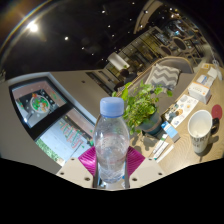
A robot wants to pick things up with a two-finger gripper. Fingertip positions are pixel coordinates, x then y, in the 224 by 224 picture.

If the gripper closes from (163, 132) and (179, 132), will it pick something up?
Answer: No

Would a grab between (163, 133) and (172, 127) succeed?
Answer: No

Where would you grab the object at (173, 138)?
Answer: [[166, 138], [176, 128]]

